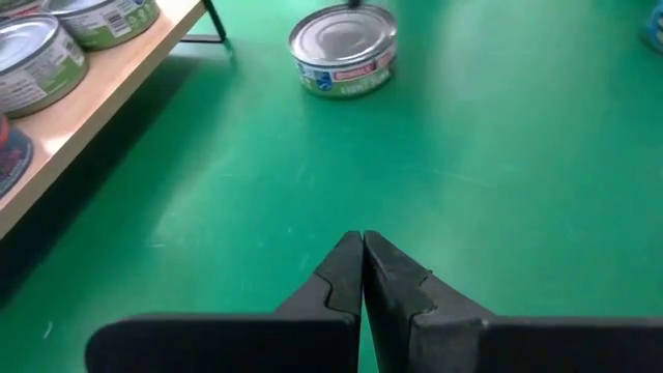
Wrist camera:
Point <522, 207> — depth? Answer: 18.9 centimeters or so.
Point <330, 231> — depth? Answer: 20.1 centimeters or so.
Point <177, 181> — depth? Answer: 24.3 centimeters or so.
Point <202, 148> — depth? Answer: 25.9 centimeters or so.
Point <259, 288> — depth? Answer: 18.7 centimeters or so.
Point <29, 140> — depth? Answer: 22.1 centimeters or so.
